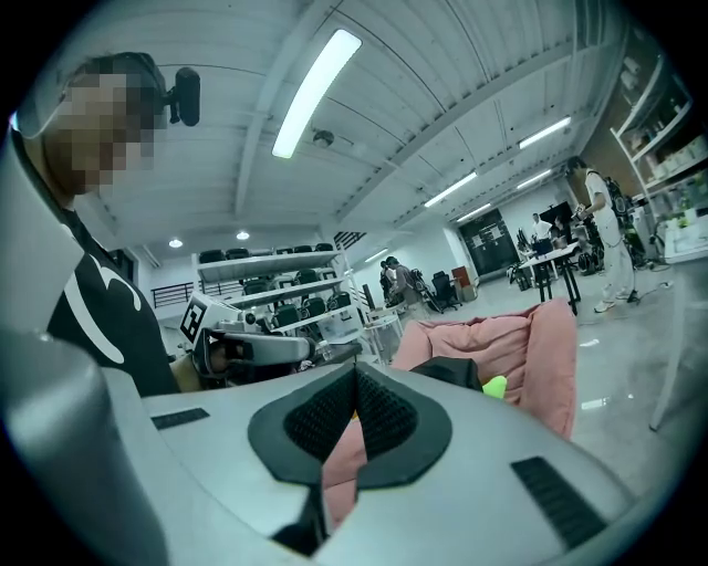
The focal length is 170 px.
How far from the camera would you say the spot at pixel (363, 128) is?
1.67 m
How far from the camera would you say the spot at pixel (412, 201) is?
3.98 m
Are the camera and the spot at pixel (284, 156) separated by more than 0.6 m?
yes
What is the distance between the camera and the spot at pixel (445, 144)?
2.15 m
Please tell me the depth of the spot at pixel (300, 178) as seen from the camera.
2.21 m
